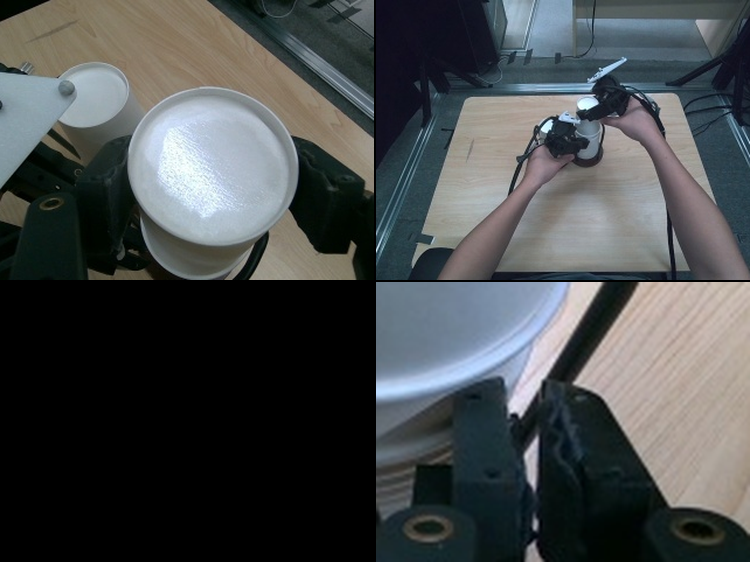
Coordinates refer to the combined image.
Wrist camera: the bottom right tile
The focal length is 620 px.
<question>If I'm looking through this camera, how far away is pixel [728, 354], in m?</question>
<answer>0.285 m.</answer>
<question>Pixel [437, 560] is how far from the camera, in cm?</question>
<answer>6.2 cm.</answer>
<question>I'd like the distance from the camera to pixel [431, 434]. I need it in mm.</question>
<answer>88 mm.</answer>
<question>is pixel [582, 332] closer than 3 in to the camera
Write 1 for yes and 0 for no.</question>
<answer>0</answer>
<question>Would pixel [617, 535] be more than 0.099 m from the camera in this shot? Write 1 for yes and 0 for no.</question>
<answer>0</answer>
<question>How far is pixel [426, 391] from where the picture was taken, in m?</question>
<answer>0.080 m.</answer>
